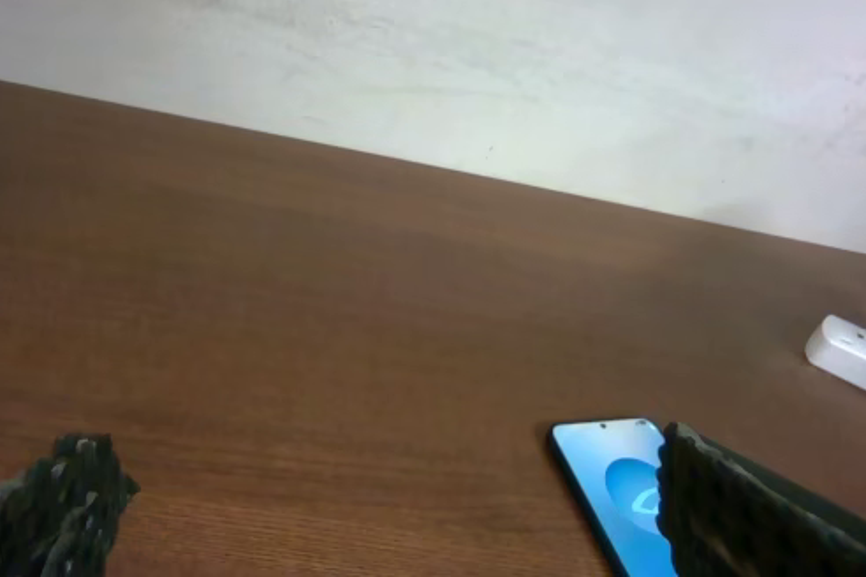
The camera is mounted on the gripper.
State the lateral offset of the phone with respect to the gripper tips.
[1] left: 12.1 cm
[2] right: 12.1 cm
2
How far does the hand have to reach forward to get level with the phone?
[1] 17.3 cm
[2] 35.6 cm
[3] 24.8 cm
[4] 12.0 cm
1
